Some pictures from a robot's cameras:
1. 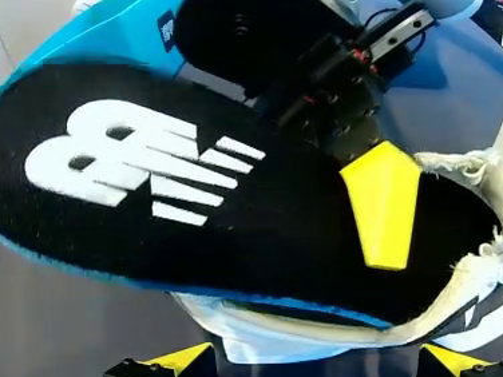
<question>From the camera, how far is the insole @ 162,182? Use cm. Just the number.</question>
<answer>6.3</answer>
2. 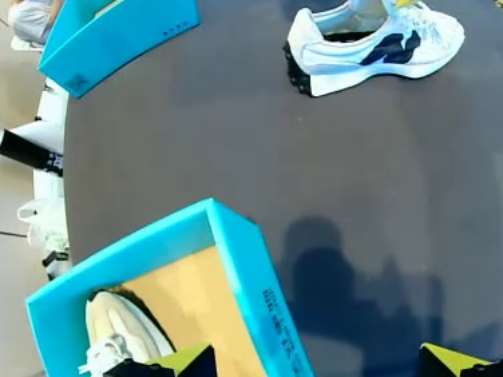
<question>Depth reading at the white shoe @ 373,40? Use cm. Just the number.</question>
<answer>28.8</answer>
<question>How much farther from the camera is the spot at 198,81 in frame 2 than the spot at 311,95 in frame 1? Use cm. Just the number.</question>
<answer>30.7</answer>
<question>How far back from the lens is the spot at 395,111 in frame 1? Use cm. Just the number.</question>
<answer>27.5</answer>
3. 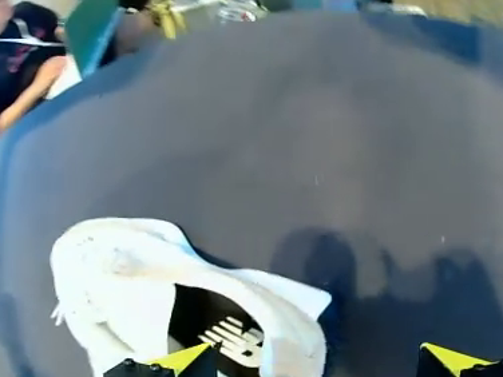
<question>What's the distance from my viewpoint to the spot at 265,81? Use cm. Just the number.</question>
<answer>28.3</answer>
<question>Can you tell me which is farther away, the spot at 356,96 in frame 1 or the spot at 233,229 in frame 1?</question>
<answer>spot at 356,96 in frame 1</answer>
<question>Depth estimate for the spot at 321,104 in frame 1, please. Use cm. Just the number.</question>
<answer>12.1</answer>
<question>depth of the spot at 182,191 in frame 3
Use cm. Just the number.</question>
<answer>27.4</answer>
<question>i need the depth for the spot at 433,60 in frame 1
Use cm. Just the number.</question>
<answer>34.5</answer>
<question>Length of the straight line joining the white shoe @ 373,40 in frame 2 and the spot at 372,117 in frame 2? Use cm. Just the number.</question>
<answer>10.8</answer>
